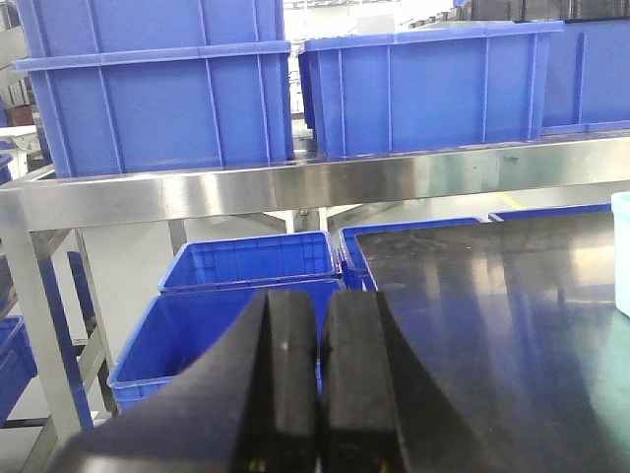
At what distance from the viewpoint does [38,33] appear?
608mm

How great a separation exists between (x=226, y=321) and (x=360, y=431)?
1.063 meters

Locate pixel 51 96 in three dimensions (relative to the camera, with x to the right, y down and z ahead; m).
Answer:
(-0.325, -0.152, 0.629)

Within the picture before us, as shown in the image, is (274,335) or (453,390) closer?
(274,335)

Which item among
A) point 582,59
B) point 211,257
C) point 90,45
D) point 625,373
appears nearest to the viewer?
point 625,373

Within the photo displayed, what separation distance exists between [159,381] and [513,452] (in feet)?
2.086

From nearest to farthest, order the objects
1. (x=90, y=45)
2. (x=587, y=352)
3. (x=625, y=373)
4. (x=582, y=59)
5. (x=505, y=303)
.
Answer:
(x=625, y=373) < (x=587, y=352) < (x=505, y=303) < (x=90, y=45) < (x=582, y=59)

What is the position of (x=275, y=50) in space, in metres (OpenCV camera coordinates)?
(-0.037, -0.210, 0.624)

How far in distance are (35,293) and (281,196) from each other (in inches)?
13.94

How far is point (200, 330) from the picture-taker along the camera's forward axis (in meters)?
1.105

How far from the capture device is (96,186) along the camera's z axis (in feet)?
2.035

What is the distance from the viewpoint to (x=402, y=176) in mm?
640

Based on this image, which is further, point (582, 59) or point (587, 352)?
point (582, 59)

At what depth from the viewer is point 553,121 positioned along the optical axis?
2.627ft

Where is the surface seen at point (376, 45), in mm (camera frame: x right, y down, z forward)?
(97, -226, 653)

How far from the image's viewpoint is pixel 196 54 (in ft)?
2.020

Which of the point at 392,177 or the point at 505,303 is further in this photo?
the point at 392,177

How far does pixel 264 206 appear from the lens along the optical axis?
0.646m

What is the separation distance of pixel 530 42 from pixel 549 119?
18.1 cm

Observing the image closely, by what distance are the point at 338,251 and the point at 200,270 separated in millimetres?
403

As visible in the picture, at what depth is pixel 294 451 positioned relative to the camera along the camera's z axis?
78mm

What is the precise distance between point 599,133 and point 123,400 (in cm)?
83.9

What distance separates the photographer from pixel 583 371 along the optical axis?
34.9cm
